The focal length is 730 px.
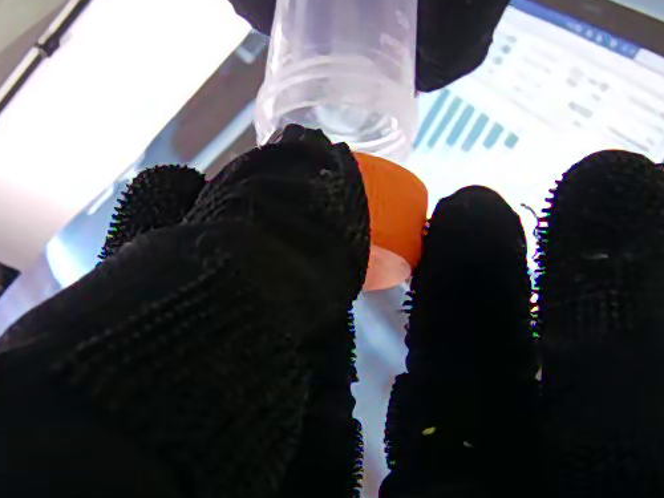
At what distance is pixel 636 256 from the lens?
0.11 meters

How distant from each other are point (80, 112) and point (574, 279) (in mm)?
1520

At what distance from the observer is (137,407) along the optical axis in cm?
6.3

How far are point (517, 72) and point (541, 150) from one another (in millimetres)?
115

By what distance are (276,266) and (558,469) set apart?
0.184 ft

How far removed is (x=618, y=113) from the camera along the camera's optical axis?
30.16 inches

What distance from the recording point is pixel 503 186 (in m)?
0.81

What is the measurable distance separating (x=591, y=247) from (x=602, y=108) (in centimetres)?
71.7

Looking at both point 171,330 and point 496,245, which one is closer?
point 171,330

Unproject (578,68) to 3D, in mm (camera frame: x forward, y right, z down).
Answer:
(816, 255, -188)

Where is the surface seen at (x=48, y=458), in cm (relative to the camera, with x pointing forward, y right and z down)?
(5.7, -2.4, 1.7)

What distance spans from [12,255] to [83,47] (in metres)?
1.82

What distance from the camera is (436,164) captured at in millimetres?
872

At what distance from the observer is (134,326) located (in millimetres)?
67

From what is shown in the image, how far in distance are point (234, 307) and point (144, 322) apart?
1.0cm

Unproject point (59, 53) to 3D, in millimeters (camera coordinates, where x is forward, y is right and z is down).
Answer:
(1403, -536, -381)

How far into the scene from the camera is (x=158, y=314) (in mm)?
69

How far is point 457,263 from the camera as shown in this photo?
13.3 cm

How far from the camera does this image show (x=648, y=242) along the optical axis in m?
0.11
